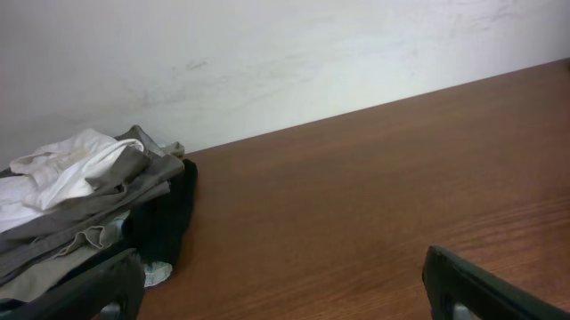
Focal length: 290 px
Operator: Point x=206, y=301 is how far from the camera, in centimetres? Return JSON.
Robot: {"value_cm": 29.6}
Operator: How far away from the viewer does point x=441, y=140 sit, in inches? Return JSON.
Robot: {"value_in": 19.0}
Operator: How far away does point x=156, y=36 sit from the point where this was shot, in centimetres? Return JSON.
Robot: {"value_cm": 51.5}
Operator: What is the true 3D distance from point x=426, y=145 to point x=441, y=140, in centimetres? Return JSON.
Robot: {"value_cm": 2.8}
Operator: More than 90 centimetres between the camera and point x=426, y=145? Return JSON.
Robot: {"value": false}
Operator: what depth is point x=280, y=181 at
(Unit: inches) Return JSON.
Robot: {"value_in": 18.3}
